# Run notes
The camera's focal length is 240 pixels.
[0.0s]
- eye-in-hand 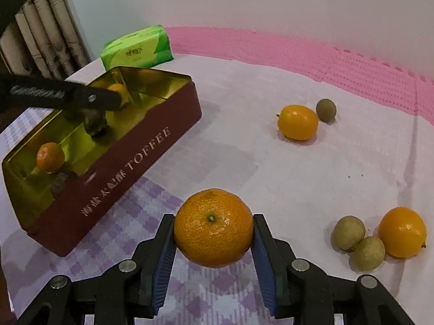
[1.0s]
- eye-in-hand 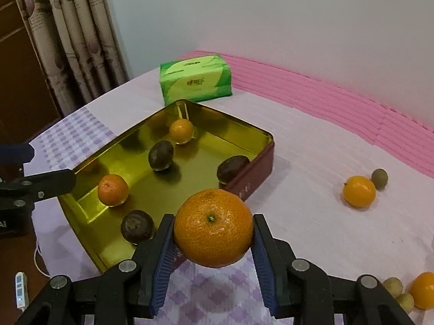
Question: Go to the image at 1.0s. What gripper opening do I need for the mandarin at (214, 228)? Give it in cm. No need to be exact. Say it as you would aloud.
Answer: Four centimetres.

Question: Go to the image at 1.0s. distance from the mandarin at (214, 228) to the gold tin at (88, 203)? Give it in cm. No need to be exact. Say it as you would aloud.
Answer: Twenty-six centimetres.

